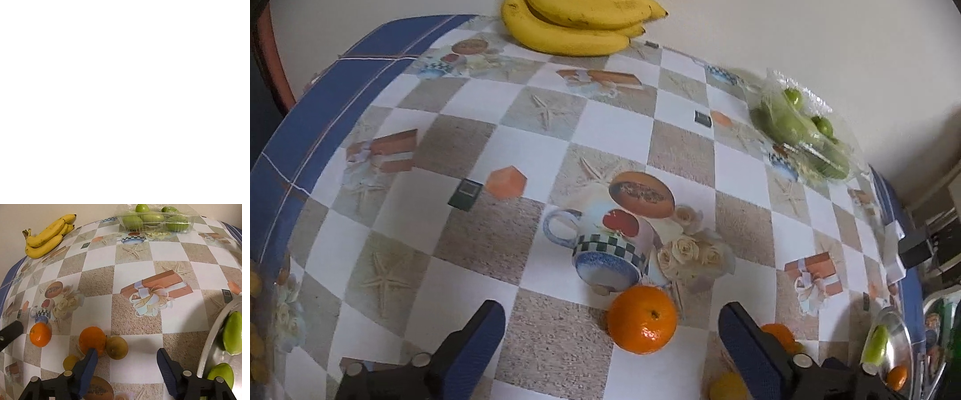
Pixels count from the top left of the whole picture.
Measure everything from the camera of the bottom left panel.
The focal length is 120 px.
Operator: Compute the depth of the patterned tablecloth at [132, 264] in camera coordinates.
Robot: It's roughly 0.198 m from the lens.
Operator: Which of the spot at [154, 343] and the spot at [46, 271] is at the front, depth-wise?
Robot: Closer: the spot at [154, 343]
Operator: What depth does the camera see the spot at [214, 297] at?
Robot: Looks like 0.140 m.
Operator: Estimate depth: the brownish-yellow round fruit at [117, 347].
Robot: That's 0.121 m.
Operator: Please estimate how far the spot at [182, 382] lies from the brownish-yellow round fruit at [117, 347].
Robot: About 0.078 m, straight-line.
Operator: Which one is farther, camera-wise: the spot at [182, 382] or the small yellow fruit at [70, 361]?
Robot: Looks like the small yellow fruit at [70, 361].
Operator: What's the distance to the spot at [123, 301] from the camera position?
Robot: It's roughly 0.169 m from the lens.
